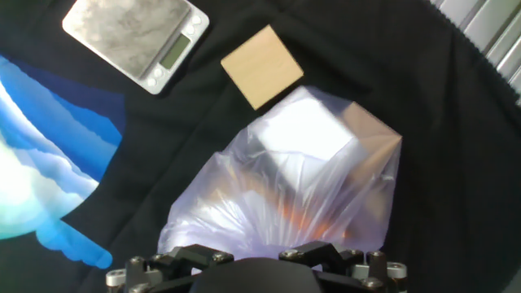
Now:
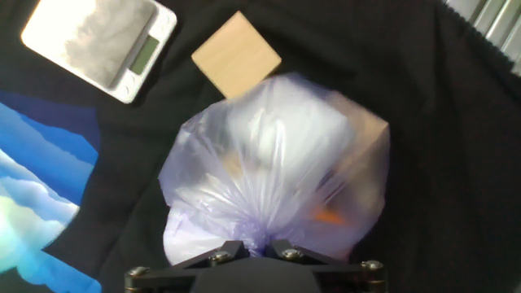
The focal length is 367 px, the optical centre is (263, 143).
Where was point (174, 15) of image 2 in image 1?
[207, 17]
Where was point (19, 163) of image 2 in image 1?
[47, 138]
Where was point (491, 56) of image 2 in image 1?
[499, 87]
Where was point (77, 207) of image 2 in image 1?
[98, 183]
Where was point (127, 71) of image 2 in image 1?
[157, 65]
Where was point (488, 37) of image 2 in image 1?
[498, 69]
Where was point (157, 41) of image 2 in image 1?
[188, 40]
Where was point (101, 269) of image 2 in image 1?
[113, 242]
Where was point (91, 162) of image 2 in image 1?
[115, 144]
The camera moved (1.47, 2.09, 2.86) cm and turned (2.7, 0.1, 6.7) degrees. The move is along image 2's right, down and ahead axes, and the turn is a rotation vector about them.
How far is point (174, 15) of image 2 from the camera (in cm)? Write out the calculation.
Same point in image 1: (207, 17)
Lens distortion: small
With the camera's turn undone = (207, 17) rotated by (-2.7, -0.1, -6.7) degrees = (194, 43)
Parallax in y = 43 - 15 = 28 px
Pixels from centre = 43 - 143 = -100 px
Depth = (focal length * move down - pixels from centre * move ahead) / parallax = (367 * 2.09 - (-100) * 2.86) / 28 = (767.03 - (-286)) / 28 = 1053.03 / 28 = 37.6 cm
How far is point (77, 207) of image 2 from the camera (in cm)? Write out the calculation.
Same point in image 1: (98, 183)
Lens distortion: small
With the camera's turn undone = (98, 183) rotated by (-2.7, -0.1, -6.7) degrees = (103, 220)
Parallax in x = 103 - 77 = 26 px
Pixels from centre = 103 - 263 = -160 px
Depth = (focal length * move right - pixels from centre * move ahead) / parallax = (367 * 1.47 - (-160) * 2.86) / 26 = (539.49 - (-457.6)) / 26 = 997.09 / 26 = 38.3 cm
